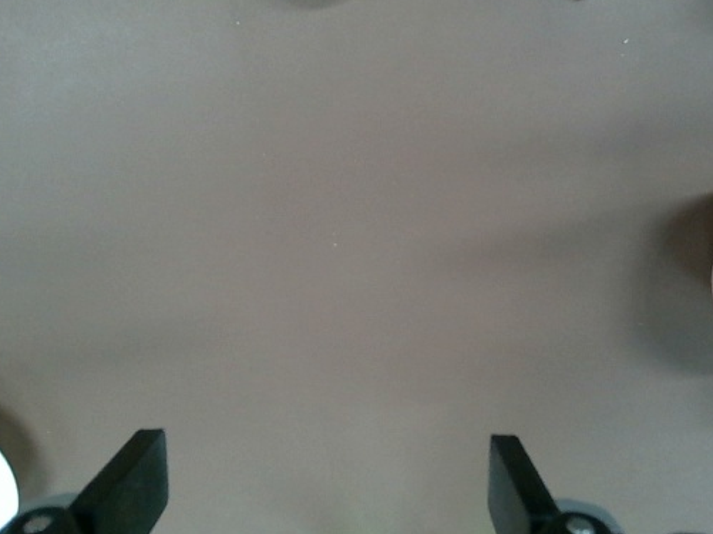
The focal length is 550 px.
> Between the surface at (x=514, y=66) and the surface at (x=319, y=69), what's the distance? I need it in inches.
6.6
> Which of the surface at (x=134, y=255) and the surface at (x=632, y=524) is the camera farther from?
surface at (x=632, y=524)
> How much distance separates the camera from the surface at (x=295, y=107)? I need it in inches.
18.8
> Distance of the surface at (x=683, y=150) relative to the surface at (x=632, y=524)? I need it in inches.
17.2
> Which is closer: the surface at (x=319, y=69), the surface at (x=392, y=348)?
surface at (x=319, y=69)
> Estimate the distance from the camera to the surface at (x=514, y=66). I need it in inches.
18.3
